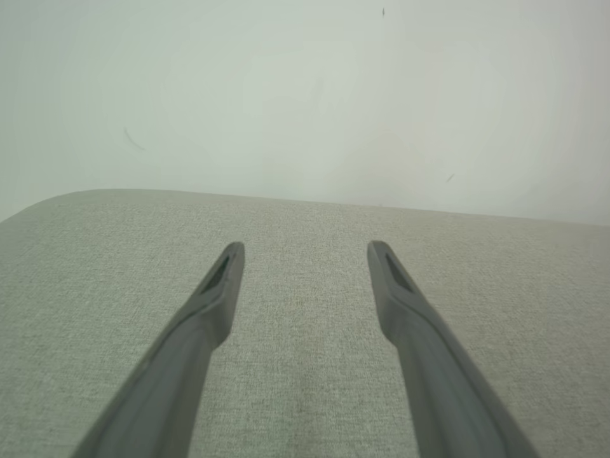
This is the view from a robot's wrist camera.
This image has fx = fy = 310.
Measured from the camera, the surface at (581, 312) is 248 mm away.
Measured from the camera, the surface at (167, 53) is 450 mm away.
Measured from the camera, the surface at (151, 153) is 515 mm away.
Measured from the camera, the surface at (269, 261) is 267 mm away.
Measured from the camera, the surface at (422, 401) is 64 mm away.
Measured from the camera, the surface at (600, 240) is 385 mm away.
